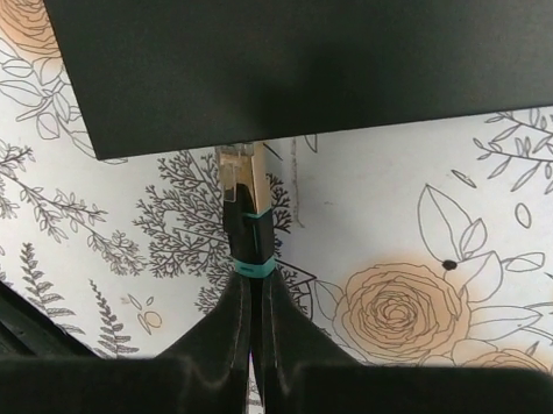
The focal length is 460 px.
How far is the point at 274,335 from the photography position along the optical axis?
90 mm

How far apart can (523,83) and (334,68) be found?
0.038 m

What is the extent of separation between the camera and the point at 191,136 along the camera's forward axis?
11.3 centimetres

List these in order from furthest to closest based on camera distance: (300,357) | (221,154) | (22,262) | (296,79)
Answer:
1. (22,262)
2. (221,154)
3. (296,79)
4. (300,357)

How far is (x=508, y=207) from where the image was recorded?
124 millimetres

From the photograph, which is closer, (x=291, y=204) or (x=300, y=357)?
(x=300, y=357)

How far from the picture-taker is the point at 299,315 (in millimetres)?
102

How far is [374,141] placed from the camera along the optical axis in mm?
125

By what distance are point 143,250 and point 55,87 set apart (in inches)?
2.36

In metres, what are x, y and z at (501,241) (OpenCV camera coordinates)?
(0.062, 0.010, 0.128)

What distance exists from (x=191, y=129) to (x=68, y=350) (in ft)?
0.446

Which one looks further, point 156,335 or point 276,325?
point 156,335

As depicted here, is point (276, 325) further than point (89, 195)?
No

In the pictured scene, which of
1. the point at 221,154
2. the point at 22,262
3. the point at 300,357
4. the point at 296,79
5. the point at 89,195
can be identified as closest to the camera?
the point at 300,357

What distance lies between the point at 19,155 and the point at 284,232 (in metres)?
0.096

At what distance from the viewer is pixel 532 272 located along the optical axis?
0.129 m

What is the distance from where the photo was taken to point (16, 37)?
0.138m

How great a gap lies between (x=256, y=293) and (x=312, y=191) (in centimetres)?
3.4

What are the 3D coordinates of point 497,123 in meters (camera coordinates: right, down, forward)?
(0.055, -0.021, 0.116)

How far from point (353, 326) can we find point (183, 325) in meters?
0.064

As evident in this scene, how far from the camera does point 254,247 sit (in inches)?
5.11

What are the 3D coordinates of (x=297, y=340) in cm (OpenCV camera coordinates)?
(0.4, 2.6, 8.8)

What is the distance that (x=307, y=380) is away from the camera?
3.4 centimetres
